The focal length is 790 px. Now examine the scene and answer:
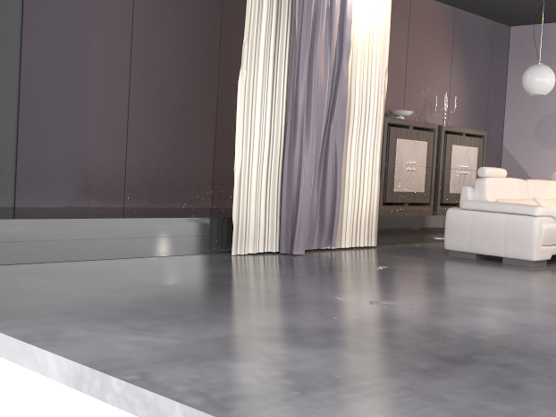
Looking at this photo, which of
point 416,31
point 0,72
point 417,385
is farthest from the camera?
point 416,31

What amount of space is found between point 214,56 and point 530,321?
14.8 ft

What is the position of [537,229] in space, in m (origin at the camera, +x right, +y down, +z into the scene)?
(2.23, 0.18, 6.68)

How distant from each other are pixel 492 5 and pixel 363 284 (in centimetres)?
628

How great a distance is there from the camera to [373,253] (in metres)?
7.24

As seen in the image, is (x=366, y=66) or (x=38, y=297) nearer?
(x=38, y=297)

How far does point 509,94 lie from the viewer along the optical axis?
11481mm

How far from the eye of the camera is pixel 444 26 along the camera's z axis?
1030cm

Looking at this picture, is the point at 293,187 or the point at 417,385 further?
the point at 293,187

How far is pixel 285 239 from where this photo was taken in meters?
6.71

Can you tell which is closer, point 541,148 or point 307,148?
point 307,148

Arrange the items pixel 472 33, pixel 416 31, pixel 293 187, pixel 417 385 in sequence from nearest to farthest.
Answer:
pixel 417 385, pixel 293 187, pixel 416 31, pixel 472 33

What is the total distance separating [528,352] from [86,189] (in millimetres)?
4419

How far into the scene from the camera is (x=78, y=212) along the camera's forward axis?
6.26m

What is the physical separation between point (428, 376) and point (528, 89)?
5.00 meters

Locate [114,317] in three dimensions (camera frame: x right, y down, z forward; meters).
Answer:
(-0.76, 0.51, 3.75)

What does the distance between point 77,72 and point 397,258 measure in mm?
3130

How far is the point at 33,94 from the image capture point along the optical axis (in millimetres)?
6411

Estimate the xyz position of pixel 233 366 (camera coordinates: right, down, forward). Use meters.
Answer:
(-0.16, 0.58, 2.94)

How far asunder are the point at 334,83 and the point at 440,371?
4428mm

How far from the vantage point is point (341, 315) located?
13.3 feet

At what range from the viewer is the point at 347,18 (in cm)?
698

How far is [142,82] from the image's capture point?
7.11m
